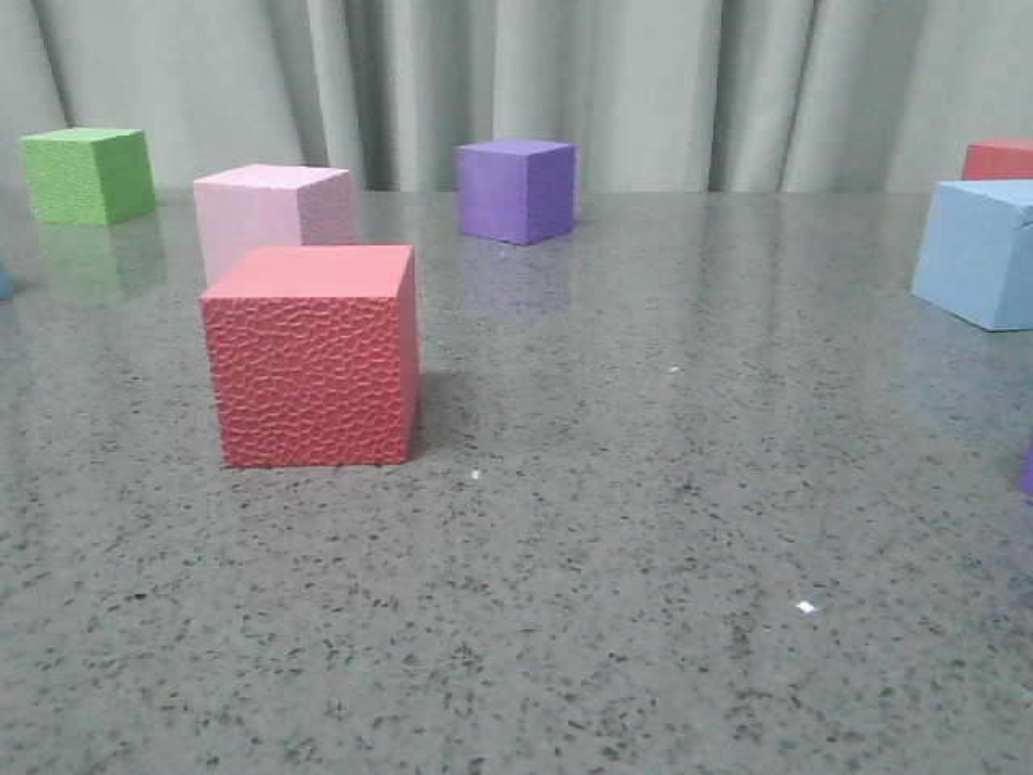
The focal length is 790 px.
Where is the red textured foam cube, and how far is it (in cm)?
(315, 349), 24.9 cm
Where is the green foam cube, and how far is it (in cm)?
(75, 176), 56.1 cm
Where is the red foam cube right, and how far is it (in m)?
(983, 160), 0.545 m
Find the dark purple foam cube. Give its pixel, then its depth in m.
(522, 192), 0.518 m
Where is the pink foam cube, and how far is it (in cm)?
(262, 205), 40.9 cm
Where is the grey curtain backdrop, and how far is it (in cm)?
(649, 96), 67.6 cm
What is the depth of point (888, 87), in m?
0.701
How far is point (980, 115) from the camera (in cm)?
70.0
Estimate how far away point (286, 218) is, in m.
0.407
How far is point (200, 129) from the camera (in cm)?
68.2
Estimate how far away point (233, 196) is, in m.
0.416
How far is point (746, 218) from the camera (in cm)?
70.3
